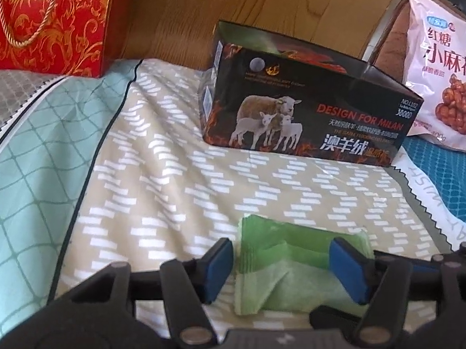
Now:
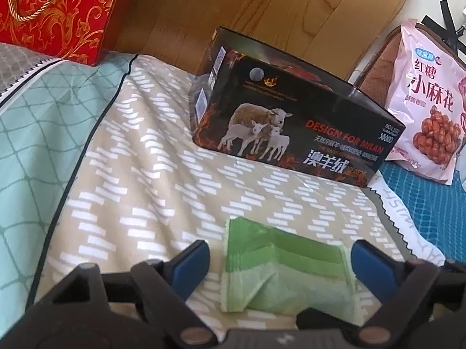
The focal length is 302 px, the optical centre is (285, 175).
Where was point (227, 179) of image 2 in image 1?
[240, 175]
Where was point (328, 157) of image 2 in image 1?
[346, 140]
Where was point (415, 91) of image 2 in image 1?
[432, 60]
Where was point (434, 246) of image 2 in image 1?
[464, 223]
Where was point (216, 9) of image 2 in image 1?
[216, 2]
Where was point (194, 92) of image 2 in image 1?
[202, 89]
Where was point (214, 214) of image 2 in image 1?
[228, 213]
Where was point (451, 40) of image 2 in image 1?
[462, 5]
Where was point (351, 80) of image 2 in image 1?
[365, 57]
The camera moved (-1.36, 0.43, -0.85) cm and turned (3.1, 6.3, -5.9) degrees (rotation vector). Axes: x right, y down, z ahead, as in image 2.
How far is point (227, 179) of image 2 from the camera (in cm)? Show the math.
Same point in image 1: (240, 175)
Lens distortion: small
With the camera's turn undone = (240, 175) rotated by (-3.1, -6.3, 5.9) degrees = (205, 185)
Disparity in x = 205 - 227 = -22 px
Pixels from centre = 205 - 285 = -80 px
Depth = (focal length × move right - pixels from centre × move ahead) / disparity = (302 × (-1.36) - (-80) × (-0.85)) / (-22) = (-410.72 - 68) / (-22) = -478.72 / (-22) = 21.8 cm
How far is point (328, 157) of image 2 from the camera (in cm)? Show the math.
Same point in image 1: (346, 140)
Lens distortion: small
With the camera's turn undone = (346, 140) rotated by (-3.1, -6.3, 5.9) degrees = (314, 162)
Disparity in x = 314 - 328 = -14 px
Pixels from centre = 314 - 285 = 29 px
Depth = (focal length × move right - pixels from centre × move ahead) / disparity = (302 × (-1.36) - 29 × (-0.85)) / (-14) = (-410.72 - (-24.65)) / (-14) = -386.07 / (-14) = 27.6 cm
